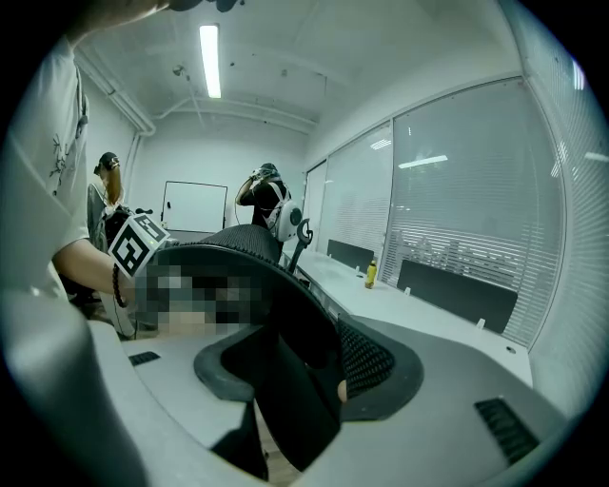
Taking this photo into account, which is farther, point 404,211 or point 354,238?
point 354,238

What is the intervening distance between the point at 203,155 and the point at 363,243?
343.4 centimetres

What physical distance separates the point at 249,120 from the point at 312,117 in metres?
1.42

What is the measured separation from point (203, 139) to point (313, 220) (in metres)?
2.96

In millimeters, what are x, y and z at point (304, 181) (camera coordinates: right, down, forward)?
(-32, -1402, 3067)

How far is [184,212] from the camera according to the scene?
84.91 inches

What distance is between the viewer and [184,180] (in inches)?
90.04

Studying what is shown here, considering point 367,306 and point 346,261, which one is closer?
point 367,306

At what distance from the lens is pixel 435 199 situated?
79.6 centimetres

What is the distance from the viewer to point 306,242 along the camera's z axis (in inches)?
42.72

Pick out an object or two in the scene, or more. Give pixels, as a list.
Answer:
- mesh (367, 361)

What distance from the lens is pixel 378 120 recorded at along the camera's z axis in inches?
48.62

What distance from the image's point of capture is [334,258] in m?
1.86

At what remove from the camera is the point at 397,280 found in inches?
41.25

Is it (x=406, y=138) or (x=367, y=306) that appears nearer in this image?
(x=367, y=306)

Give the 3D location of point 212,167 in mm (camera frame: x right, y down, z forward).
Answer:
(-1944, -1575, 2472)

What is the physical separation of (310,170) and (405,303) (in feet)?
9.45

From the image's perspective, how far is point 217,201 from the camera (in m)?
2.37
